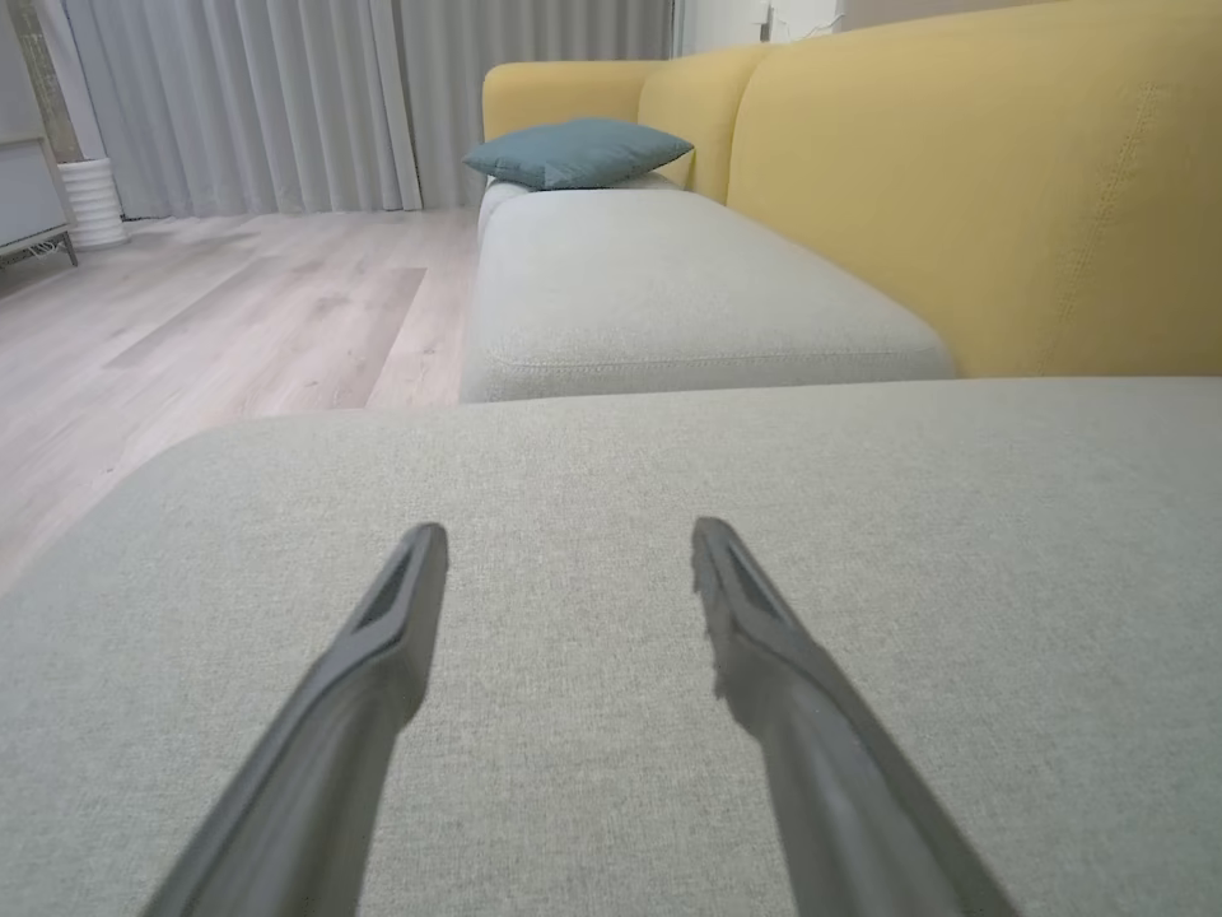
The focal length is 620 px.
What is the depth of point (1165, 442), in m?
0.393
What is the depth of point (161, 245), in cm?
284.2
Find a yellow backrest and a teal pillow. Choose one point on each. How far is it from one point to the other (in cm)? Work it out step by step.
Yellow backrest: pixel (1072, 167), depth ≈ 58.1 cm
Teal pillow: pixel (592, 150), depth ≈ 160.1 cm
Gap across the image ≈ 70.3 cm
Depth gap = 160.1 - 58.1 = 102.0 cm
Straight-line distance = sqrt(gap across the image^2 + depth gap^2) = sqrt(70.3^2 + 102.0^2) = 123.9 cm
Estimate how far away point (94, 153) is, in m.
3.209
